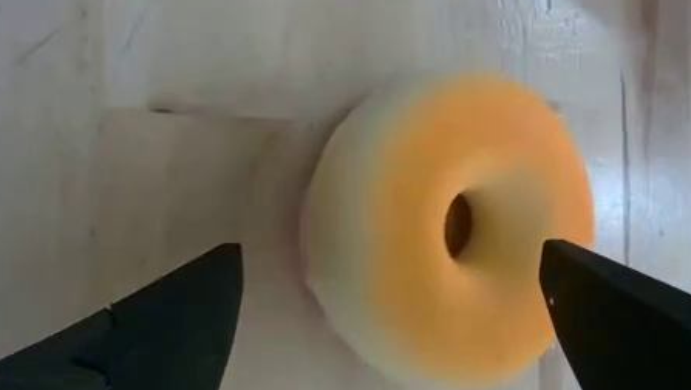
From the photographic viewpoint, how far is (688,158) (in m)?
0.202

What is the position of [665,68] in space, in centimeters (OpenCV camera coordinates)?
(12.8, -5.0, 19.6)

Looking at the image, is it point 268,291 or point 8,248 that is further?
point 268,291

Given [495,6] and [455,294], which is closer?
[455,294]

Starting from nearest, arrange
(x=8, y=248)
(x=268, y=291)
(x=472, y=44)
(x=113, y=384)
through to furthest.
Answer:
1. (x=113, y=384)
2. (x=8, y=248)
3. (x=268, y=291)
4. (x=472, y=44)

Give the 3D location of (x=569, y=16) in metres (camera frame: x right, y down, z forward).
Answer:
(0.079, -0.063, 0.173)

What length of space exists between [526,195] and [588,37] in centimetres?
8.5

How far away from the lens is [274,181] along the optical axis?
0.128 metres

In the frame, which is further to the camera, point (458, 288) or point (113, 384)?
point (458, 288)

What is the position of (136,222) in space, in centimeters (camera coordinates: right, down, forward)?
(-4.7, 0.6, 11.4)

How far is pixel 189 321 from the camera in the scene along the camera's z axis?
0.258 ft

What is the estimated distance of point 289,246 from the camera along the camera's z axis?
0.130 m

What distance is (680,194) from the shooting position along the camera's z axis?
0.656ft

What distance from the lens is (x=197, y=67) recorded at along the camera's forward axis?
120 mm

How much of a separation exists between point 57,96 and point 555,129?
0.119 metres

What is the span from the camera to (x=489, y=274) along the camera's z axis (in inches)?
5.02

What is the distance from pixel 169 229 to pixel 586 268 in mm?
89

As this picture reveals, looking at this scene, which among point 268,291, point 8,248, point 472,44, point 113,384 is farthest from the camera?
point 472,44

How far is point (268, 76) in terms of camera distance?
127 millimetres

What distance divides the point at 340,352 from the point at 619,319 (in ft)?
0.246

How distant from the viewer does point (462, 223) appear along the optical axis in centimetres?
14.0

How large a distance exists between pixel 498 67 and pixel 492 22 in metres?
0.014

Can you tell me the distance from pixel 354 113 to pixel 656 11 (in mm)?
147
